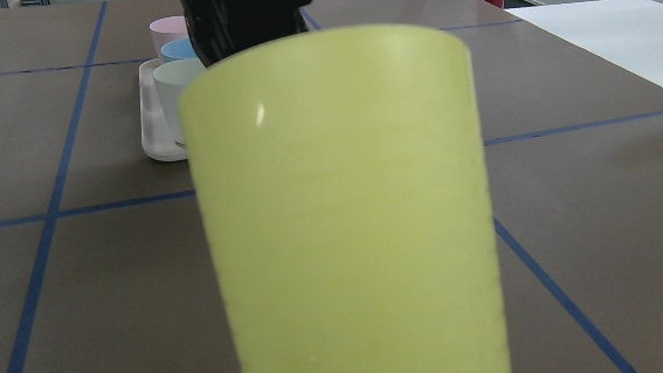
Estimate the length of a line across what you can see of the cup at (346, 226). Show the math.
Real size ≈ 7.3 cm
Opposite edges: (209, 246), (489, 206)
Size in the image = √((489 − 209)² + (246 − 206)²) = 283 px
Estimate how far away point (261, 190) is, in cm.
12.3
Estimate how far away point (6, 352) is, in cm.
37.8
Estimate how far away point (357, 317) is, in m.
0.12
